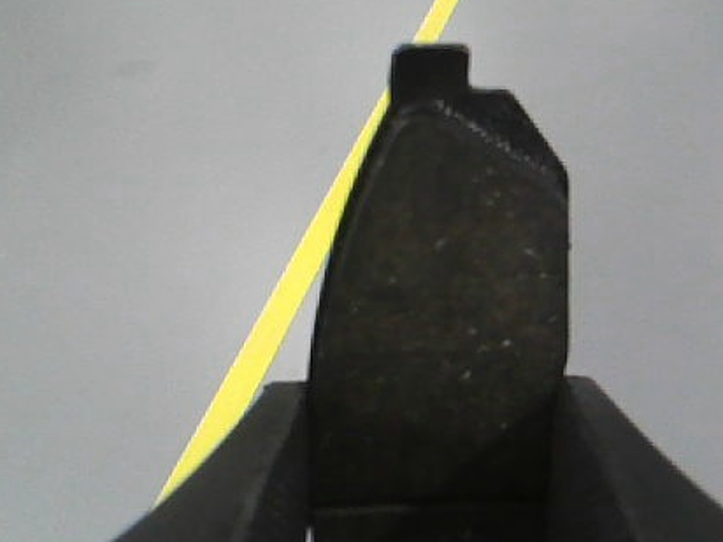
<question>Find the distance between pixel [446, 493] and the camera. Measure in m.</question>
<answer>0.136 meters</answer>
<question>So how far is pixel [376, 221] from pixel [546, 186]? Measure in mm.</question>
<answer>27 millimeters</answer>
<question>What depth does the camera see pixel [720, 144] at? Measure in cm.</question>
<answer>170.6 centimeters</answer>
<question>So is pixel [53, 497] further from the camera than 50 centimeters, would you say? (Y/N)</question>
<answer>Y</answer>
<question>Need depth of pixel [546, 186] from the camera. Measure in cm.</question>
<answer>13.0 centimeters</answer>
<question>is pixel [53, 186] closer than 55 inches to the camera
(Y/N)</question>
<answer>N</answer>
